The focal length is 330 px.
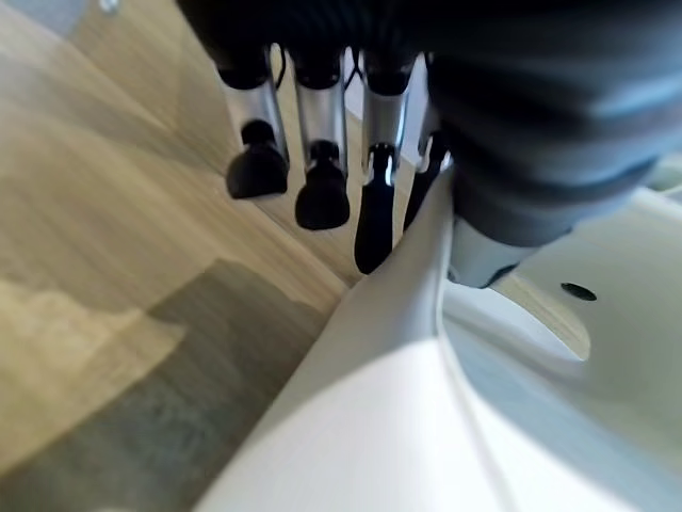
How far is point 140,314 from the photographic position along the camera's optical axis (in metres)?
0.125

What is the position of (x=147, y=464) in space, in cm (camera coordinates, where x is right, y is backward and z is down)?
(-5.9, -9.8, 5.6)

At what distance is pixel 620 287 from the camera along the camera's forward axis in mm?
135

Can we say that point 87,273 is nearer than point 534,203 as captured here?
No

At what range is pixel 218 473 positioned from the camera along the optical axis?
0.106 metres

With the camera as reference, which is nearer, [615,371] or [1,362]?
[1,362]

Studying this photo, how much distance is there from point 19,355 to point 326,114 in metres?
0.116

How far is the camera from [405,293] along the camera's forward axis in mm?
90

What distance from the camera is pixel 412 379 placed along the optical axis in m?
0.082

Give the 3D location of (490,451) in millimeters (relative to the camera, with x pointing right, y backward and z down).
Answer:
(57, -135, 71)

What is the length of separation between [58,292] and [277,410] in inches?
3.36

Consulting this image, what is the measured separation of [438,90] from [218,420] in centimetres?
11.8

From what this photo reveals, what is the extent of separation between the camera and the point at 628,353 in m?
0.151

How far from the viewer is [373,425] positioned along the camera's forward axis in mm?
77

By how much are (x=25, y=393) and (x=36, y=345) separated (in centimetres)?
1.5

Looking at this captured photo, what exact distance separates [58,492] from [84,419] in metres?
0.018

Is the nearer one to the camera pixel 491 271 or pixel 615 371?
pixel 491 271

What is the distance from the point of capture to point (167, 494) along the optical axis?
96 millimetres

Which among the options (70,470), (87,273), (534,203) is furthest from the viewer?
(87,273)

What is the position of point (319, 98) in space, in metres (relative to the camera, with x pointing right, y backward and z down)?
(-0.009, -0.100, -0.053)

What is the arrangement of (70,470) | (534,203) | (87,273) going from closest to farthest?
(534,203) < (70,470) < (87,273)

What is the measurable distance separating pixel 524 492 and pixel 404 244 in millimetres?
109

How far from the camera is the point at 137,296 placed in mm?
129
